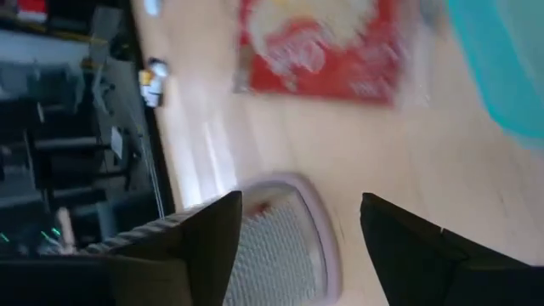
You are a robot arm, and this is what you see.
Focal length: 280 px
Prompt: Of the teal lid and the red food packet at (x=323, y=42), is the teal lid the one that isn't nearer the camera?
Response: no

Prompt: To slide the teal lid toward the pink-rimmed grater, which way do I push it, right or left, from the camera's view?
Response: left

Prompt: Want the teal lid farther from the image centre? Push it from which side, right or left?
Response: left

Prompt: Suppose you skip the teal lid except when it is farther from the camera than the red food packet at (x=323, y=42). Do you skip the teal lid?
Response: yes

